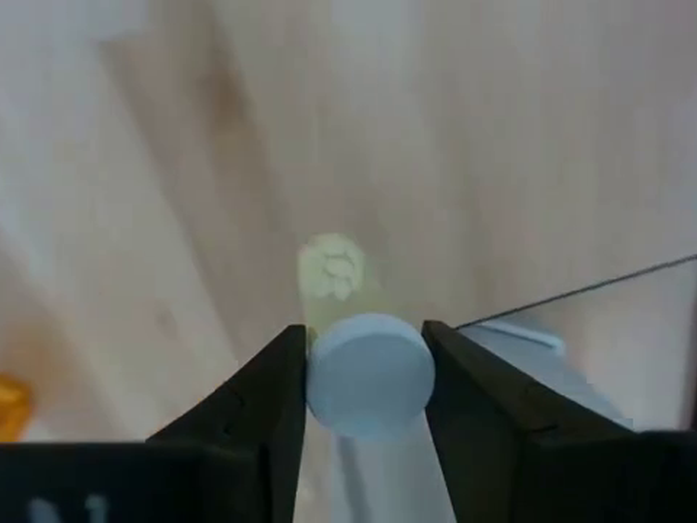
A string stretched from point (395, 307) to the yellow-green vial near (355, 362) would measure 4 inches.
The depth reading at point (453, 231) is 7 inches.
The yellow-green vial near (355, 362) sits 4 inches from the camera.
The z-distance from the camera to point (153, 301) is 8 inches.
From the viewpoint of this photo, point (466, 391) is 3 inches away.
